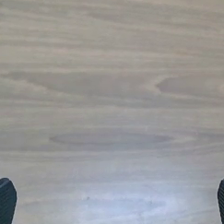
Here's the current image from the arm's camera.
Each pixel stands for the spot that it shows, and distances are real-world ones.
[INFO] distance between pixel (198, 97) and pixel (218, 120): 0.04 meters.
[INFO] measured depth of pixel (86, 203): 0.38 meters.
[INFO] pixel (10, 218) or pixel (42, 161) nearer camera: Pixel (10, 218).
